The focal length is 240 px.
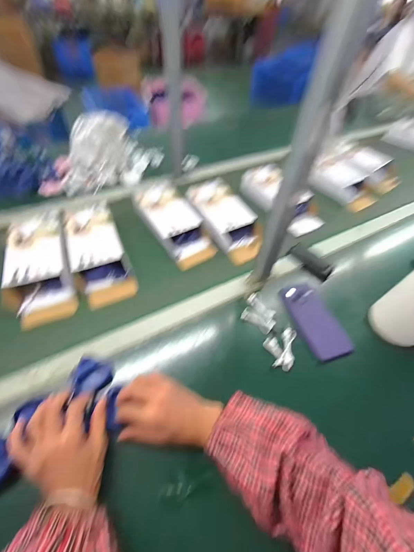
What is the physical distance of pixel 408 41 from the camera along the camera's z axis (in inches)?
48.97

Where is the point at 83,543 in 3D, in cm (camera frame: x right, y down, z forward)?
(-13.1, 28.5, 25.8)

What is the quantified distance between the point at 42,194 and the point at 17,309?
1.190 ft

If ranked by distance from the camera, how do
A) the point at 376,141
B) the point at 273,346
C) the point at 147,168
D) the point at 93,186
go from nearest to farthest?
the point at 273,346 → the point at 93,186 → the point at 147,168 → the point at 376,141

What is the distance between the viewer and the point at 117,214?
2.311 ft

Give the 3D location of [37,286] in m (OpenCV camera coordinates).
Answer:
(-0.341, 0.021, 0.489)

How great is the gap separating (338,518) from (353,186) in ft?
2.48

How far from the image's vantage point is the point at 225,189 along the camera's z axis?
0.67 metres

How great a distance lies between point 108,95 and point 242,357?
231.3cm

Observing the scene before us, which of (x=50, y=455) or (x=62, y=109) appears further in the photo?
(x=62, y=109)

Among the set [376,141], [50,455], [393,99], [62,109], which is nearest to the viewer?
[50,455]

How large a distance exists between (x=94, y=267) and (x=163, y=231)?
172 mm

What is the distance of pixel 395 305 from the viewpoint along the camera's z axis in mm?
445

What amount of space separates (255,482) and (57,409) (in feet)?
0.92

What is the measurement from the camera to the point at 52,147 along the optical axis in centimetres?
143.8

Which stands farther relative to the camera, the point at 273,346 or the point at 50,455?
the point at 273,346

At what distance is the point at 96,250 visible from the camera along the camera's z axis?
50.3 cm

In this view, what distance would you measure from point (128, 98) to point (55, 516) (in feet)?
8.57

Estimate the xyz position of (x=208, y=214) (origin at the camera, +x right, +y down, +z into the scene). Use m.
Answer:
(0.005, -0.150, 0.597)

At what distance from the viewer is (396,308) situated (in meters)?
0.44

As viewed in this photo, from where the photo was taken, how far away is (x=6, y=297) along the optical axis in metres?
0.44

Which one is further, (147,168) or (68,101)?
(68,101)

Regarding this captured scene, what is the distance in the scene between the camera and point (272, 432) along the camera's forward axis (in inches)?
12.47
